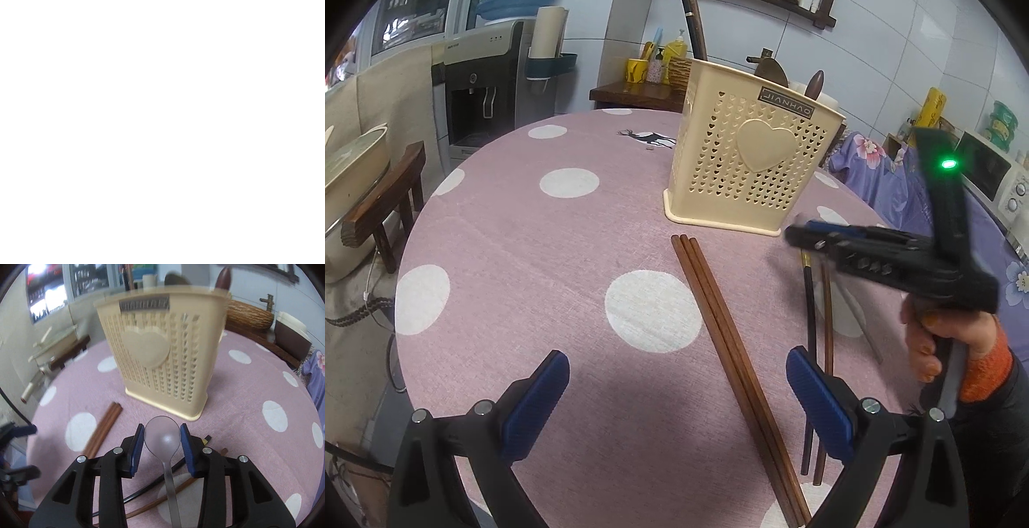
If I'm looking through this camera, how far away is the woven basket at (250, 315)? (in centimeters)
In this image, the depth of the woven basket at (250, 315) is roughly 41.1 cm.
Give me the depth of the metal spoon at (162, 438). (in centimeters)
Measured from the camera, the metal spoon at (162, 438) is 12.4 cm away.
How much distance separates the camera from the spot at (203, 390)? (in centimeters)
From where the picture was taken, the spot at (203, 390) is about 12.7 cm away.
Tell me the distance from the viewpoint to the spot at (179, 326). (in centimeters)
The camera is separated from the spot at (179, 326) by 8.3 cm.
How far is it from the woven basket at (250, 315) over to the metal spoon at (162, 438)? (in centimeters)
As the crow flies, the woven basket at (250, 315) to the metal spoon at (162, 438) is 69.3 cm.
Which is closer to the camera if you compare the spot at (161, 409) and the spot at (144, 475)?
Weighing the spot at (161, 409) against the spot at (144, 475) for camera distance, the nearer is the spot at (144, 475).
